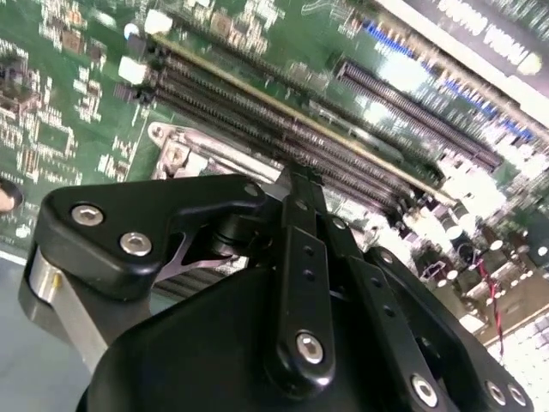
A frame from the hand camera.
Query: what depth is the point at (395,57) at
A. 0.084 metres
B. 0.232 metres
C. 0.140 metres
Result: C.
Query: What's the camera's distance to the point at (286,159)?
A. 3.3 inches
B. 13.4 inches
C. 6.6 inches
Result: C.
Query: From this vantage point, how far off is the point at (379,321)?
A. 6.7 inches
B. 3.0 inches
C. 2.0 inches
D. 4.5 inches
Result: B.
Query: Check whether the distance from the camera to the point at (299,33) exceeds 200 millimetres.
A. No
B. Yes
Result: A.
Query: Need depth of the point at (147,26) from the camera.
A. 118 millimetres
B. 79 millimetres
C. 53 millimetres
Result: A.
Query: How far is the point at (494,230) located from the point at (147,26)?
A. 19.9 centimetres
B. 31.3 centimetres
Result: A.
